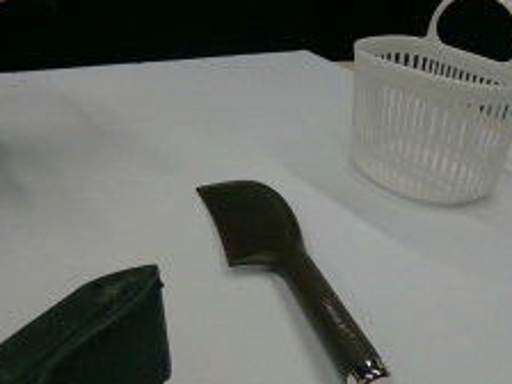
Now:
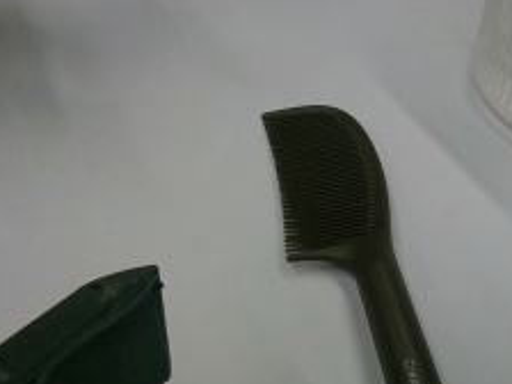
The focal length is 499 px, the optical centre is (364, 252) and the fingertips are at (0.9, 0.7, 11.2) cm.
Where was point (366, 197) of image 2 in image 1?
[282, 223]
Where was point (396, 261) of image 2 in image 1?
[310, 257]
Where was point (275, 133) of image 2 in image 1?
[208, 197]
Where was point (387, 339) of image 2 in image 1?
[308, 296]
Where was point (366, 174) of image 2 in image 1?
[280, 211]
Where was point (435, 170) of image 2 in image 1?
[331, 213]
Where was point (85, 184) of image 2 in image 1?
[53, 235]
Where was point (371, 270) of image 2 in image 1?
[292, 262]
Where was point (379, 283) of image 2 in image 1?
[299, 268]
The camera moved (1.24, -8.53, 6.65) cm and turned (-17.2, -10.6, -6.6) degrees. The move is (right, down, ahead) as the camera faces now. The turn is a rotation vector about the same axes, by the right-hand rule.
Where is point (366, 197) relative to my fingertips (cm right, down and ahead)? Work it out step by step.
In image 1: (282, 223)
Lens distortion: small
Corrected for the turn = (282, 223) rotated by (17.2, 10.6, 6.6) degrees = (386, 62)
Disparity in y = 62 - 197 = -135 px
Pixels from centre = 62 - 252 = -190 px
Depth = (focal length * move down - pixels from centre * move ahead) / disparity = (499 * (-8.53) - (-190) * 6.65) / (-135) = (-4256.47 - (-1263.5)) / (-135) = -2992.97 / (-135) = 22.2 cm
Right of the camera = (x - centre x) * depth / focal length = (366 - 364) * 22.2 / 499 = 0.1 cm
Down from the camera = (y - centre y) * depth / focal length = (197 - 252) * 22.2 / 499 = -2.4 cm
From the fingertips = (right, down, depth) - fingertips = (0.1, -2.4, 22.2) - (0.9, 0.7, 11.2) = (-0.8, -3.1, 11.0) cm
Would closing now pinch that exact spot? no
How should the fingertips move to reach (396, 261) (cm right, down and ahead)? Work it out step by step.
In image 1: (310, 257)
Lens distortion: small
Corrected for the turn = (310, 257) rotated by (17.2, 10.6, 6.6) degrees = (412, 102)
Disparity in y = 102 - 261 = -159 px
Pixels from centre = 102 - 252 = -150 px
Depth = (focal length * move down - pixels from centre * move ahead) / disparity = (499 * (-8.53) - (-150) * 6.65) / (-159) = (-4256.47 - (-997.5)) / (-159) = -3258.97 / (-159) = 20.5 cm
Right of the camera = (x - centre x) * depth / focal length = (396 - 364) * 20.5 / 499 = 1.3 cm
Down from the camera = (y - centre y) * depth / focal length = (261 - 252) * 20.5 / 499 = 0.4 cm
From the fingertips = (right, down, depth) - fingertips = (1.3, 0.4, 20.5) - (0.9, 0.7, 11.2) = (0.4, -0.3, 9.3) cm
Would closing now pinch that exact spot? no
